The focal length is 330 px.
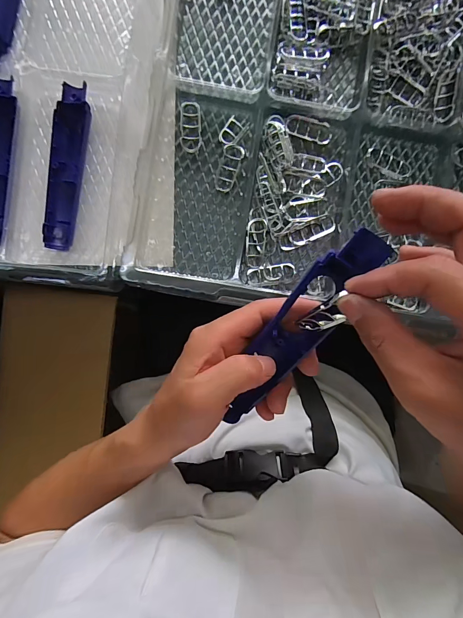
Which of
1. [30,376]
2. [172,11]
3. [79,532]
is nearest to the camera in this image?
[79,532]

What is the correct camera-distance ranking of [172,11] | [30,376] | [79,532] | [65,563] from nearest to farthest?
1. [65,563]
2. [79,532]
3. [172,11]
4. [30,376]

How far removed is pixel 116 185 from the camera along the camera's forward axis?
34.4 centimetres

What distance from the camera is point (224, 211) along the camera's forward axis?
1.183 ft

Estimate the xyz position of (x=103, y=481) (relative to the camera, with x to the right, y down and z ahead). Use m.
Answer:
(-0.108, 0.145, 0.275)

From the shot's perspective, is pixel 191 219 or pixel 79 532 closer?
pixel 79 532

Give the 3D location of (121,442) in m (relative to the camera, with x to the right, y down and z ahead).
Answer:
(-0.090, 0.109, 0.267)

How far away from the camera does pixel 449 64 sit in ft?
1.184

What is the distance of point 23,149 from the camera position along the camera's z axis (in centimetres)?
34.8

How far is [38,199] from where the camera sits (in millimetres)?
360

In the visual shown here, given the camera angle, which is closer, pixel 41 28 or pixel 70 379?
pixel 41 28

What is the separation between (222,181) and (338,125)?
145 millimetres

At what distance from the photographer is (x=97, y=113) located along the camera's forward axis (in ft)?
1.166

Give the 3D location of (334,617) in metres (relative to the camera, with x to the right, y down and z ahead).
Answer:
(0.066, 0.197, 0.210)

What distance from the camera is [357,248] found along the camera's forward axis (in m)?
0.196

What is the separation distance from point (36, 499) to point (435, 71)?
0.603m

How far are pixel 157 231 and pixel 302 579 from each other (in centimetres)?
32.8

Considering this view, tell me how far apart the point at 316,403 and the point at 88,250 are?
12.08 inches

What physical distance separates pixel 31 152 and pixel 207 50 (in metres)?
0.224

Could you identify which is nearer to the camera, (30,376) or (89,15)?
(89,15)

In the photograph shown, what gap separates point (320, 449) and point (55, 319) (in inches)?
15.73

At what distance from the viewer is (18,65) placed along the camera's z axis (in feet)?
1.134

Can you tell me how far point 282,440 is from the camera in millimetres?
327
